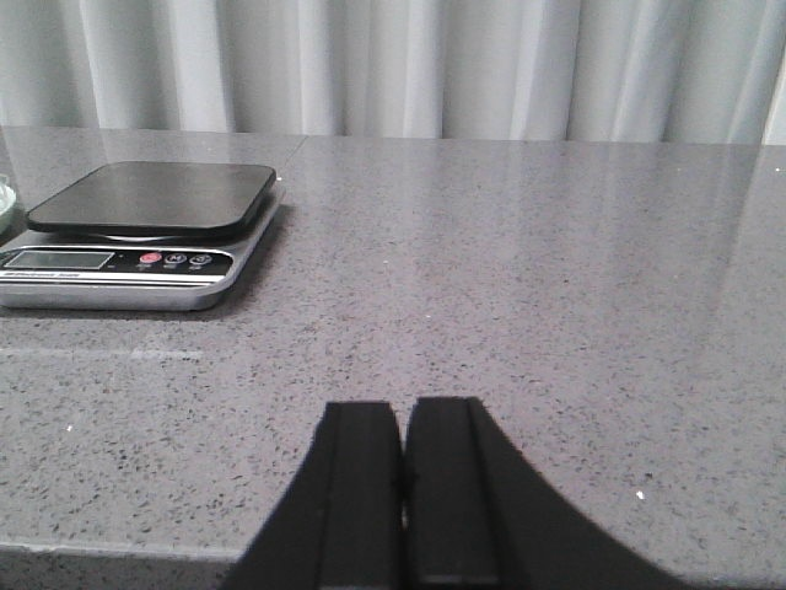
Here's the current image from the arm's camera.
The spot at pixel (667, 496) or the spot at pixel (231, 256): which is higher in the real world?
The spot at pixel (231, 256)
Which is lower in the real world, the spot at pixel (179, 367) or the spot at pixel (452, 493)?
The spot at pixel (179, 367)
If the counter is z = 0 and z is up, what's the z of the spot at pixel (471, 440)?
Approximately 0.099 m
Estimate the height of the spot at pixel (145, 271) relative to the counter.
Approximately 0.021 m
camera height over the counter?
Approximately 0.164 m
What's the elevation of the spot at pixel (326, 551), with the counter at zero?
Approximately 0.104 m
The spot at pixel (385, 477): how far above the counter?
Approximately 0.101 m
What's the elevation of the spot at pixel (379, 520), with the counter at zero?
Approximately 0.103 m
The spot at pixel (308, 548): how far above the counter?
Approximately 0.104 m
